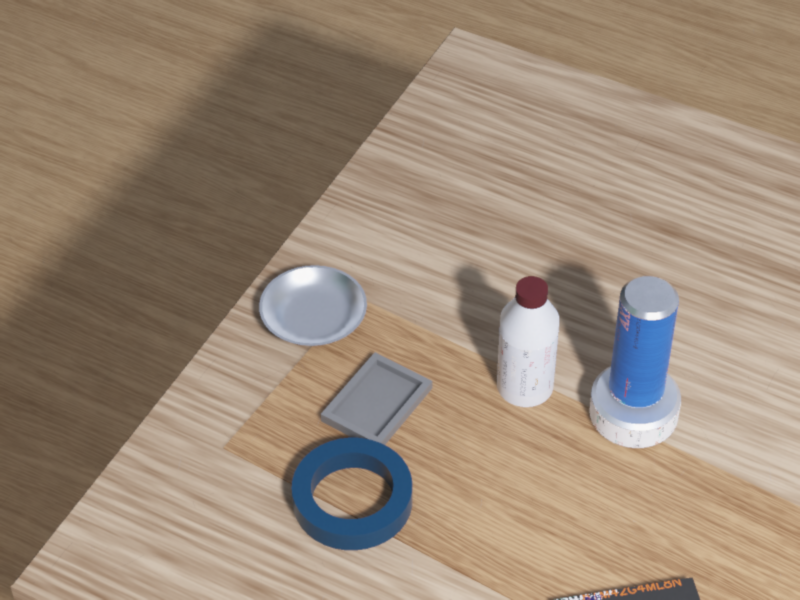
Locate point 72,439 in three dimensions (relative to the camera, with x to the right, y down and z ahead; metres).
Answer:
(-0.508, 0.216, 2.894)

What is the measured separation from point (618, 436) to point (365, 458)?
240mm

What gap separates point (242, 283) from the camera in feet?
10.21

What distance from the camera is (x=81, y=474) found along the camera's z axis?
2849 mm

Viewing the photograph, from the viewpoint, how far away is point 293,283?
1907 millimetres

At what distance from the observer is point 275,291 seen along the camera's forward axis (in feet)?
6.22

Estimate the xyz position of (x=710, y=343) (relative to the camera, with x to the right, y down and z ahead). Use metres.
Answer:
(0.310, 0.043, 1.866)

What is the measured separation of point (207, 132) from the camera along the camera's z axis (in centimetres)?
336.0

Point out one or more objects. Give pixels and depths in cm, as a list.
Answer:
- bowl [313, 305]: 189.5 cm
- can [643, 341]: 168.8 cm

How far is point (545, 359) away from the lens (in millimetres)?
1765

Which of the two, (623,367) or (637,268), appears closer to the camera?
(623,367)

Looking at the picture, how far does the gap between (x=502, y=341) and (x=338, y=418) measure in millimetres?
174

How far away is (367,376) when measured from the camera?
183.3 centimetres

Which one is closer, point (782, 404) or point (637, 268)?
point (782, 404)

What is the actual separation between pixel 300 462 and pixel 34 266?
1.51 meters

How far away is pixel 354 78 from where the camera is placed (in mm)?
3457

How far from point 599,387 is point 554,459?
0.08 meters

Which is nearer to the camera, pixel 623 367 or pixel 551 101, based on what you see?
pixel 623 367
